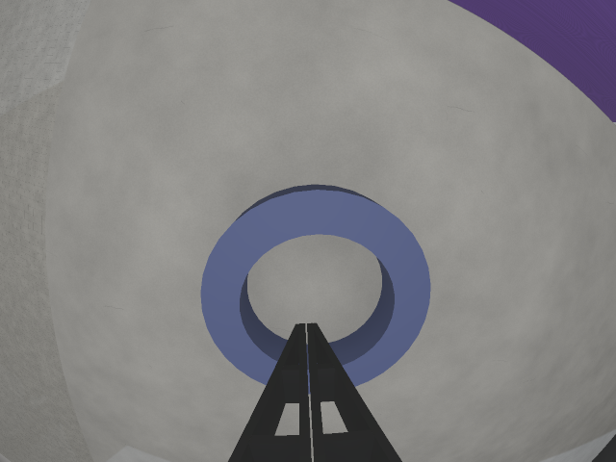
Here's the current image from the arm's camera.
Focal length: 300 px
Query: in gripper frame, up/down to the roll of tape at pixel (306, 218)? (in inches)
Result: up 1.9 inches
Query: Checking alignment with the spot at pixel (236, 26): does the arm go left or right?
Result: left
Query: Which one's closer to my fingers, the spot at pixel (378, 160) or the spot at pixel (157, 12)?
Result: the spot at pixel (378, 160)
